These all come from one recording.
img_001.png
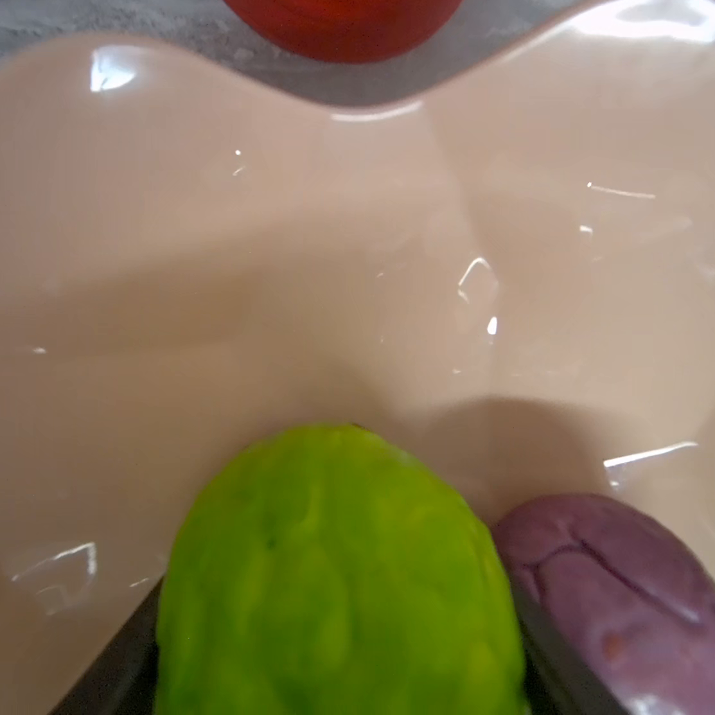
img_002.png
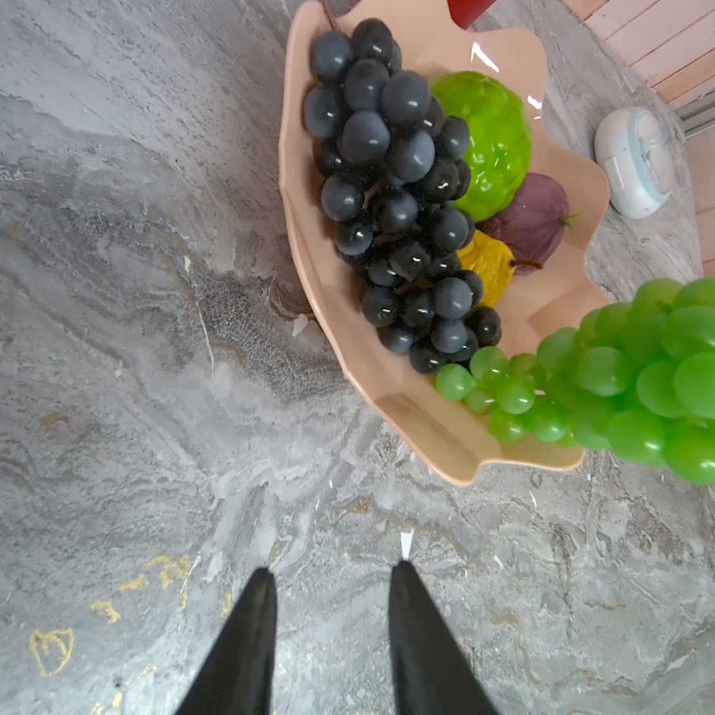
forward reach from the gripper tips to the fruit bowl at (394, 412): 9.3 centimetres
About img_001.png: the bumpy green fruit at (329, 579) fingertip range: 3.5 centimetres
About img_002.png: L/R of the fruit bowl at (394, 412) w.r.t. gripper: Right
